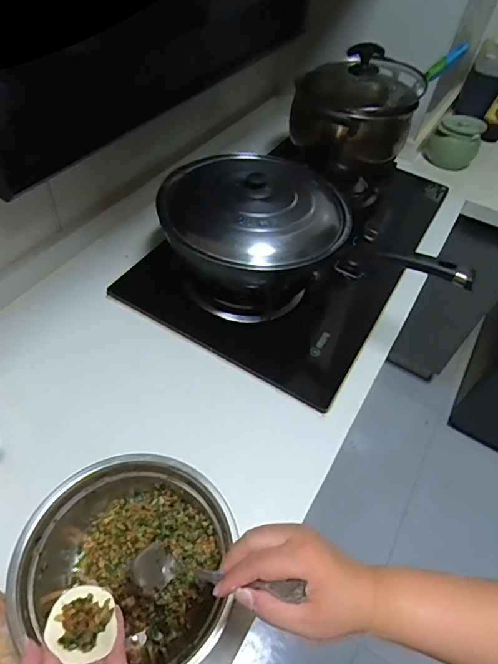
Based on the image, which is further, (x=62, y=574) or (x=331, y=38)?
(x=331, y=38)

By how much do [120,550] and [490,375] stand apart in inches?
57.31

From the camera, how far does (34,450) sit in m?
0.614

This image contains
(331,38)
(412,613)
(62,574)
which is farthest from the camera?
(331,38)

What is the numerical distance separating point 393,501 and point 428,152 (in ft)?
3.866

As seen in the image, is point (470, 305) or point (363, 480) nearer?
point (470, 305)

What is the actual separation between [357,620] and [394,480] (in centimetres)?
140.3

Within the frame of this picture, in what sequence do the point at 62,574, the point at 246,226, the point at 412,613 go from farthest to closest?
1. the point at 246,226
2. the point at 62,574
3. the point at 412,613

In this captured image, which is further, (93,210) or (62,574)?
(93,210)

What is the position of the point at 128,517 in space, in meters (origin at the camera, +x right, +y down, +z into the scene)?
(-0.146, 0.224, 0.543)

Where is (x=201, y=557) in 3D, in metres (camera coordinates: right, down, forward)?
(-0.053, 0.252, 0.501)

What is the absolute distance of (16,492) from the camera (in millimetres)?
589

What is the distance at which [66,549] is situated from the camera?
53.8 cm

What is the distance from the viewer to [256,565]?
344 millimetres

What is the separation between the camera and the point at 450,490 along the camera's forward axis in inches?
61.80

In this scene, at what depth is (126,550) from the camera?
504 millimetres

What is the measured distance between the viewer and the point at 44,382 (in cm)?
65.9

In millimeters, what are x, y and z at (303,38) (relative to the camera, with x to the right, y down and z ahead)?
(138, -740, 1129)

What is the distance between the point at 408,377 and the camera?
1.724 meters

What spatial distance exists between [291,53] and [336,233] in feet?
2.385

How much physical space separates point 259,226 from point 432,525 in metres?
1.402

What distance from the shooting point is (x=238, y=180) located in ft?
2.287

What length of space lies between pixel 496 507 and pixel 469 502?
0.280 feet
